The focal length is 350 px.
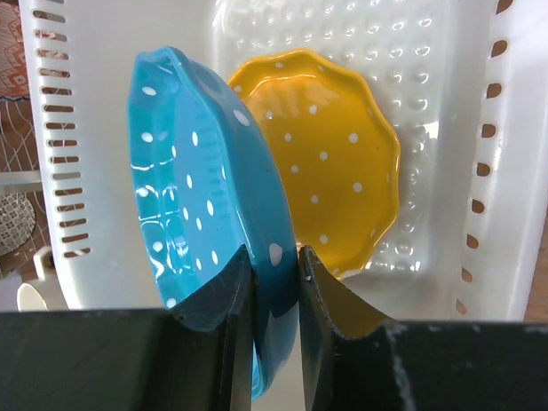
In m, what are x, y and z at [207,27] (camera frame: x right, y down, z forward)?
(-0.060, -0.160, 0.314)

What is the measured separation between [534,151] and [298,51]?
19.8cm

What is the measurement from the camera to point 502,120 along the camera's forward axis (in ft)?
0.326

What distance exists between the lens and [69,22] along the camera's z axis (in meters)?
0.235

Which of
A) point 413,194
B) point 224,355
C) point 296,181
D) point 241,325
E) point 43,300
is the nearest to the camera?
point 224,355

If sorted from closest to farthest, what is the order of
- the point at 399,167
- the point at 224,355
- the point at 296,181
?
1. the point at 224,355
2. the point at 399,167
3. the point at 296,181

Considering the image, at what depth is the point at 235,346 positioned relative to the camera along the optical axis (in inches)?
2.89

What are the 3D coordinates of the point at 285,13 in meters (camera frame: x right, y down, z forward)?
(0.009, -0.157, 0.287)

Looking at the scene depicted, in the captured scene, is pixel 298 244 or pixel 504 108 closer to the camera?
pixel 504 108

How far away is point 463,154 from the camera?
0.232m

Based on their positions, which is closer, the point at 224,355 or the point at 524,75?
the point at 224,355

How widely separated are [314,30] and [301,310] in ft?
0.759

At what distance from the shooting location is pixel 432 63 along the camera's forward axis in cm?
23.4

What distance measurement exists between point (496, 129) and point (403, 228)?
0.555 ft

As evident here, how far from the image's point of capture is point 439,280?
0.837 feet

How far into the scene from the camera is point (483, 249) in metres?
0.106

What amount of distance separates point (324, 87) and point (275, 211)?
17.0cm

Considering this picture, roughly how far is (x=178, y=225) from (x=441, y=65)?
20.7cm

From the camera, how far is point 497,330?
0.107 feet

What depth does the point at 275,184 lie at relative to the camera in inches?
5.11

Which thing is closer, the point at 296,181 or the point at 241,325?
the point at 241,325

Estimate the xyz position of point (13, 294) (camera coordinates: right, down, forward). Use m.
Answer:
(-0.516, 0.176, 0.692)

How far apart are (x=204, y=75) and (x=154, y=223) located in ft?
0.433
